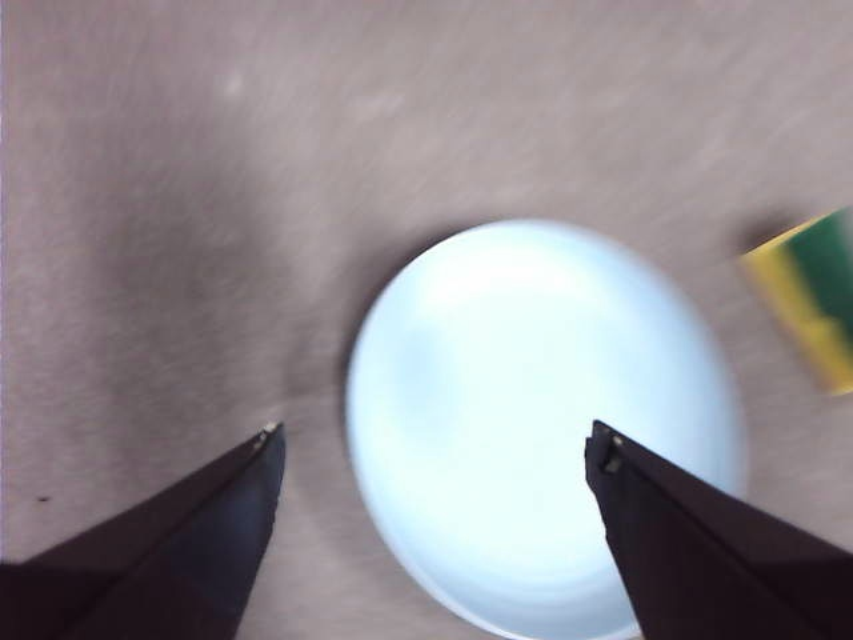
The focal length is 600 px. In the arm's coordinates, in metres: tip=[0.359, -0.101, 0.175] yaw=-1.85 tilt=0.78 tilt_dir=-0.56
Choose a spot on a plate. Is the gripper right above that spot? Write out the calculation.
Plate: pixel (525, 330)
Where the gripper would land: (347, 506)
Error right in the image ≈ 0.090 m
Error up in the image ≈ 0.090 m
Image right, in the arm's axes = (cos(yaw), sin(yaw)) = (cos(-1.85), sin(-1.85)) = (-0.276, -0.961)
Image up, in the arm's axes = (-sin(yaw), cos(yaw)) = (0.961, -0.276)
Move = error right × image right + error up × image up = 0.090 × (-0.276, -0.961) + 0.090 × (0.961, -0.276) = (0.062, -0.111) m
Target = tip + move = (0.359, -0.101) + (0.062, -0.111) = (0.421, -0.212) m
Length of the move = √(0.062² + (-0.111)²) = 0.127 m
Lined up (within 0.02 m)? 0.127 ≥ 0.02, so no
